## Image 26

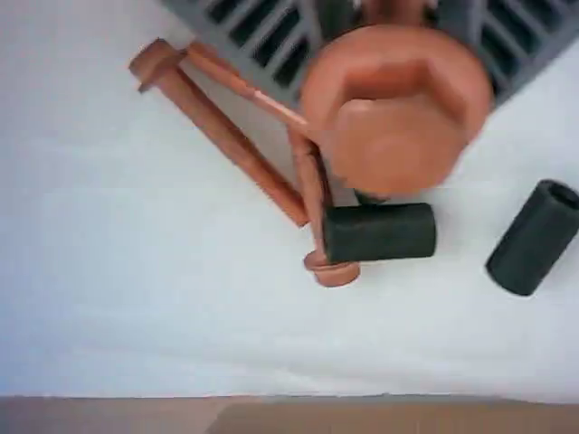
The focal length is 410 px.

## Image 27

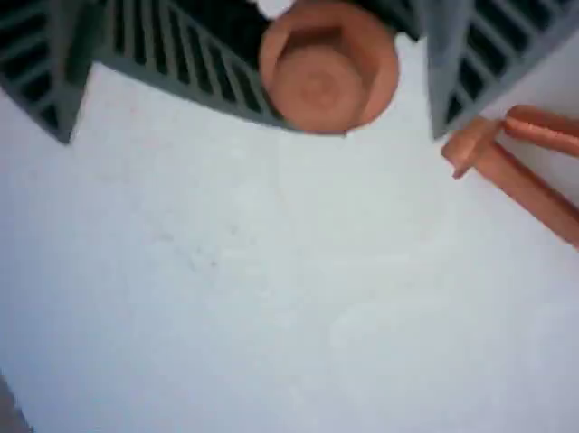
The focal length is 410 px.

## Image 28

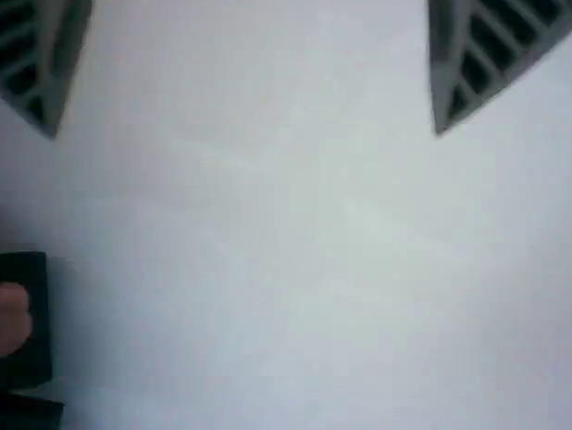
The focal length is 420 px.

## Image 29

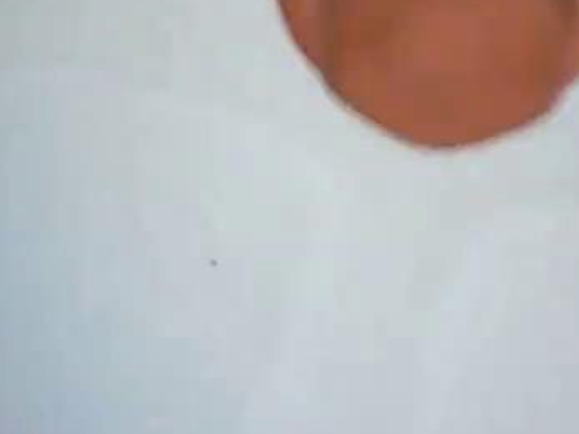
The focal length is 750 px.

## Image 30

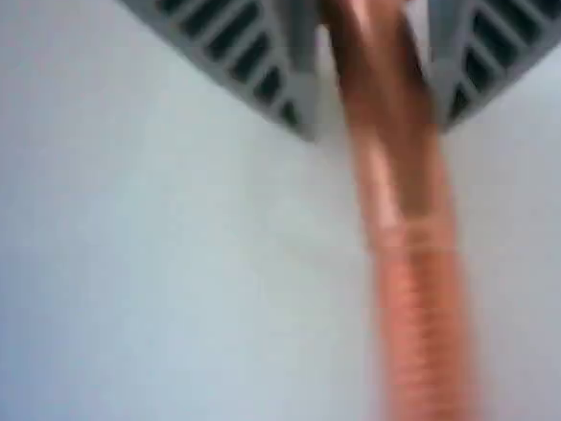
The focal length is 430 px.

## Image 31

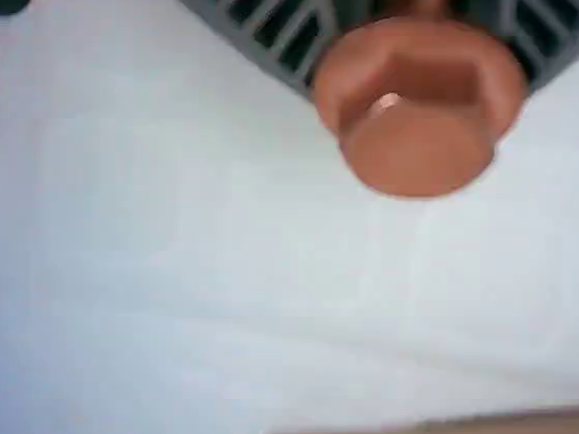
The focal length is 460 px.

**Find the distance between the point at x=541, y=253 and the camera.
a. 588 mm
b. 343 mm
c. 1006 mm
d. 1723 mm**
b.

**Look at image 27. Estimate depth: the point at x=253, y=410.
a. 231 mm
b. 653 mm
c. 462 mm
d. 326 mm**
a.

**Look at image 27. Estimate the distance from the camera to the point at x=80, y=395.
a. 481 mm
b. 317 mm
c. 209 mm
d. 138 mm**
c.

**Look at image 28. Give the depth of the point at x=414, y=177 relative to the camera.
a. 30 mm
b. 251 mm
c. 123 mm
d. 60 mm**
b.

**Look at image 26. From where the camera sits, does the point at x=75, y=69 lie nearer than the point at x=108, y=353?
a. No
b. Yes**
b.

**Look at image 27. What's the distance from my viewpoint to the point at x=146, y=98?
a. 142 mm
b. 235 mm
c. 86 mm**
b.

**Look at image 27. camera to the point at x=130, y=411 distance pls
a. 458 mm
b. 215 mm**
b.

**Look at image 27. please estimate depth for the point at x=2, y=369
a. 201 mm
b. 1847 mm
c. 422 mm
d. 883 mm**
a.

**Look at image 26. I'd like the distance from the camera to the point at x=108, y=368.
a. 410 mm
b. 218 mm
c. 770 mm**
b.

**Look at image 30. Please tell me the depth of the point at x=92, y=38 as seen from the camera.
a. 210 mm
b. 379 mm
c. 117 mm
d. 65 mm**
c.

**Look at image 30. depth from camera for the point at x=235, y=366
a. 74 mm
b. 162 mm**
b.

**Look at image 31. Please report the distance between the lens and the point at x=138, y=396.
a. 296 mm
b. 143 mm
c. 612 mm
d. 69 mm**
a.

